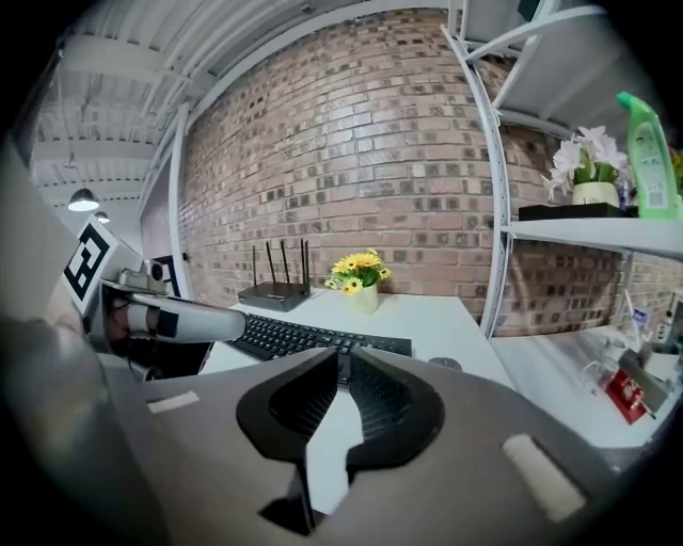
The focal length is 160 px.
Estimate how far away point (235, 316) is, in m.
0.120
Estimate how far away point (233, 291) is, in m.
1.003
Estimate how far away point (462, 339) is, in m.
0.296
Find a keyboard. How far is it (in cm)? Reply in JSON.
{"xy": [267, 338], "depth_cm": 31.4}
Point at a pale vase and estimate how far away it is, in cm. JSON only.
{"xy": [364, 302], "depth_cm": 45.8}
